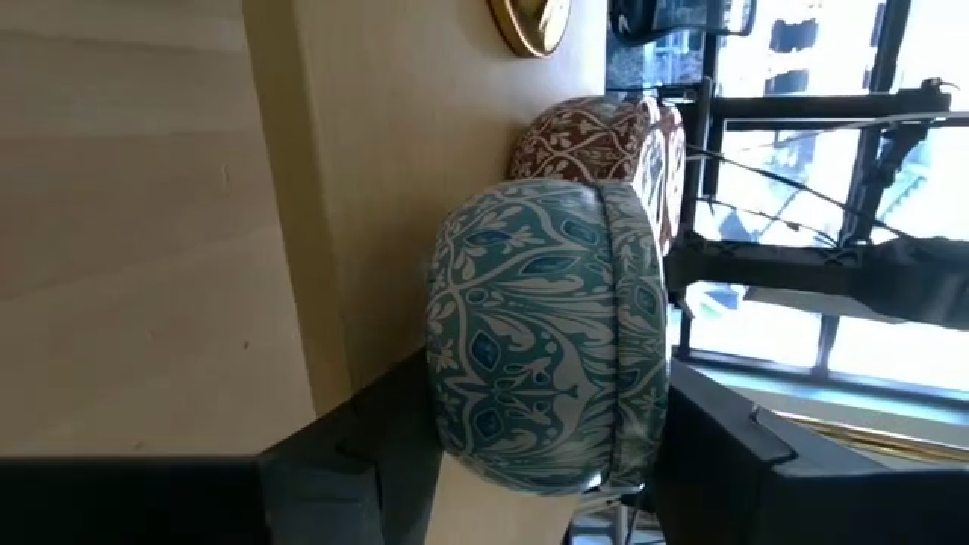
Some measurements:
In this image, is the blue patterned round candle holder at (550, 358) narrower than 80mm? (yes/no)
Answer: Yes
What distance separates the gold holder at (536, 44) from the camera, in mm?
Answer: 143
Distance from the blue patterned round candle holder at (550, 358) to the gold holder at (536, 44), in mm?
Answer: 105
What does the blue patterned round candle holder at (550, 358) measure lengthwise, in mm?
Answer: 56
